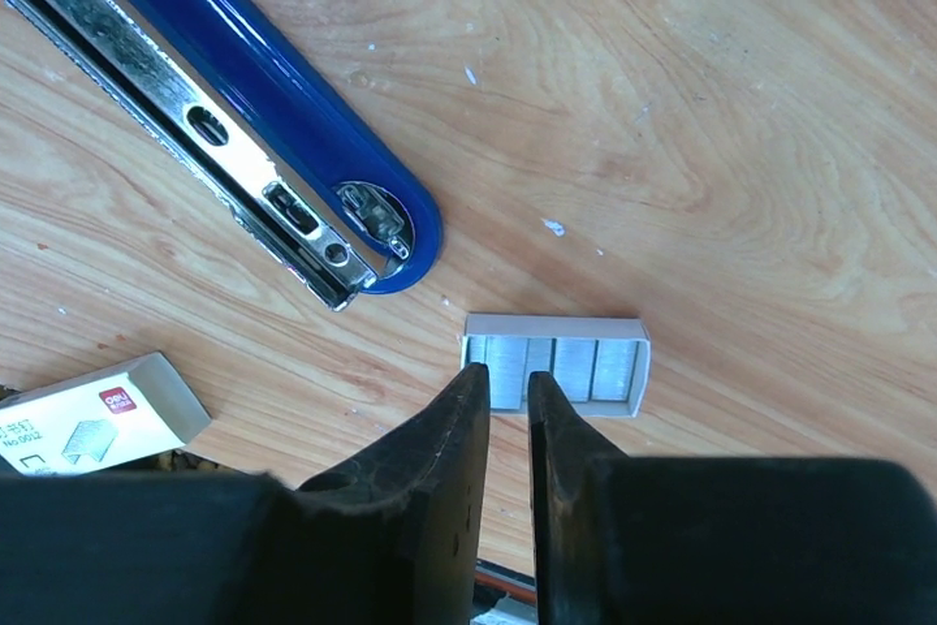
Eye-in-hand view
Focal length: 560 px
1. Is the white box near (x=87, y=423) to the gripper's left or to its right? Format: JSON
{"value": "left"}
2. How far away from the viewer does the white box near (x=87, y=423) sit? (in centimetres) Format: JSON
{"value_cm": 16.7}
